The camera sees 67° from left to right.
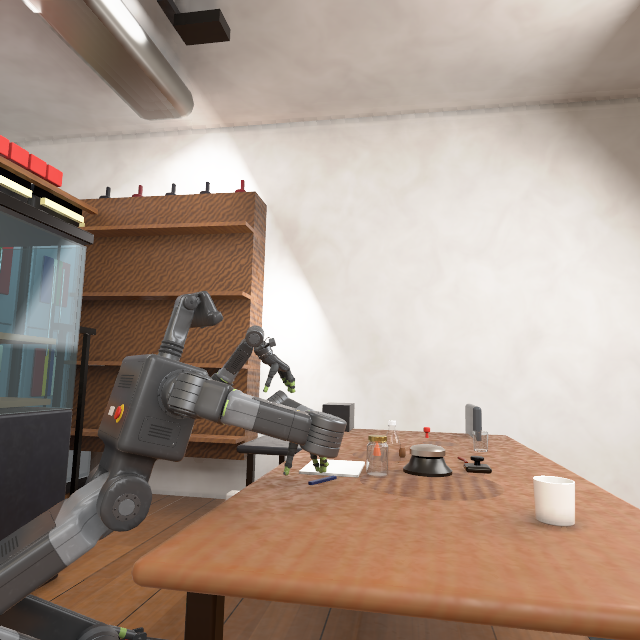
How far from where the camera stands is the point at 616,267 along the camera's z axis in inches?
147.76

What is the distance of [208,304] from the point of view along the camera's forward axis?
1394 millimetres

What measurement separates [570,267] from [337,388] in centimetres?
210.5

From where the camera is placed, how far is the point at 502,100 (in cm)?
397.1

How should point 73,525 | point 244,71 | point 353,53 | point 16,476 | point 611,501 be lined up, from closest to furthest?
point 73,525 → point 611,501 → point 16,476 → point 353,53 → point 244,71

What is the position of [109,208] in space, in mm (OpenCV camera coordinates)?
(-1826, -967, 4162)

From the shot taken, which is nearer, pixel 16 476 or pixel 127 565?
pixel 16 476

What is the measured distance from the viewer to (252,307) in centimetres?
387.4

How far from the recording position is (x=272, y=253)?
14.012ft

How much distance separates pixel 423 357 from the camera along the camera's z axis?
3928 mm

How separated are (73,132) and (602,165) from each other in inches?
188.59

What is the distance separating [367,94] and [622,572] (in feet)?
12.66

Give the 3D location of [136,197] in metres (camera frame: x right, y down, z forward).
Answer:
(-1.579, -1.054, 4.128)

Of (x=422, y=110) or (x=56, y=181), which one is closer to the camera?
(x=56, y=181)

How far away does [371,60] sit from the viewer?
11.531 ft

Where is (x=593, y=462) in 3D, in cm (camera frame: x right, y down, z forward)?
(206.0, 107.3, 361.3)

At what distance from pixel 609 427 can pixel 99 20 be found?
4.38 m

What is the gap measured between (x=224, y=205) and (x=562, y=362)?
2.98 metres

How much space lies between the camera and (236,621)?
2049 mm

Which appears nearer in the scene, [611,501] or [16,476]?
[611,501]

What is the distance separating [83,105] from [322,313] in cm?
277.9

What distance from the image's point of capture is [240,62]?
3.57m

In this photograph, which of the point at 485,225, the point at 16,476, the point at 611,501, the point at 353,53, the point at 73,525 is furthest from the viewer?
the point at 485,225
